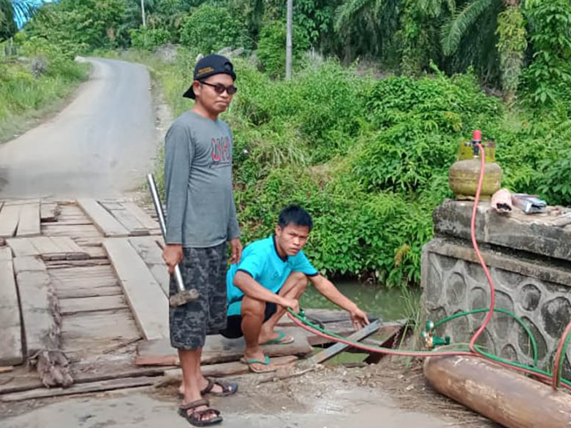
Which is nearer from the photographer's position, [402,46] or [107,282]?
[107,282]

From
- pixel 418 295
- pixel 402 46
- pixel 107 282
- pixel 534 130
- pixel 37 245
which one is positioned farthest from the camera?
pixel 402 46

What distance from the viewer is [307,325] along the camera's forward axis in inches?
150

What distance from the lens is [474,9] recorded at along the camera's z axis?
21000mm

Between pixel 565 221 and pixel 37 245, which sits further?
pixel 37 245

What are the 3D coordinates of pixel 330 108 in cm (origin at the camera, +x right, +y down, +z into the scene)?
(87, -205, 1335)

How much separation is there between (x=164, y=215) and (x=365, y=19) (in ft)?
79.6

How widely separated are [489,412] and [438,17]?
70.0 ft

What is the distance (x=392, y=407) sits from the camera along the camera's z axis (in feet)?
11.9

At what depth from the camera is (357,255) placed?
9514mm

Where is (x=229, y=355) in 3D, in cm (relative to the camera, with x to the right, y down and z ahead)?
(-34, 85, 419)

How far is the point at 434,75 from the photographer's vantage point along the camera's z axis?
22969 millimetres

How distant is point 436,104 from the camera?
12043 mm

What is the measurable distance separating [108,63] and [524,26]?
25.1m

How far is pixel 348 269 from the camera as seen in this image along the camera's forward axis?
946 centimetres

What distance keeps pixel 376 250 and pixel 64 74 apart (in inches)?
855

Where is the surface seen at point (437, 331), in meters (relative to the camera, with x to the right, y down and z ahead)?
(0.96, 0.74, 4.30)

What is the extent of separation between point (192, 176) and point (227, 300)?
2.95 ft

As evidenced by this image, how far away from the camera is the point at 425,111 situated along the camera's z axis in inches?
474

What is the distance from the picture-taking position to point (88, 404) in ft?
11.6

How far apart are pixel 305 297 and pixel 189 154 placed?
5.93 m

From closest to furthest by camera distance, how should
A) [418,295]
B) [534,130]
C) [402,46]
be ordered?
1. [418,295]
2. [534,130]
3. [402,46]
